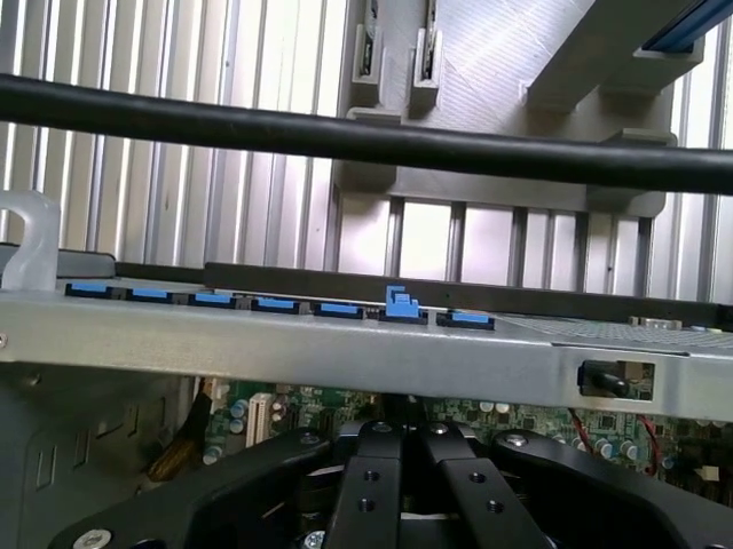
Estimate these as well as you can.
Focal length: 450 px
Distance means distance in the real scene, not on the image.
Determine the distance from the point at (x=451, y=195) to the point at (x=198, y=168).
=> roughly 16.5 cm
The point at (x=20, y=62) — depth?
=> roughly 29.8 cm
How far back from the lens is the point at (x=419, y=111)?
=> roughly 28.3 cm
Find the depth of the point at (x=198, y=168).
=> roughly 29.4 cm
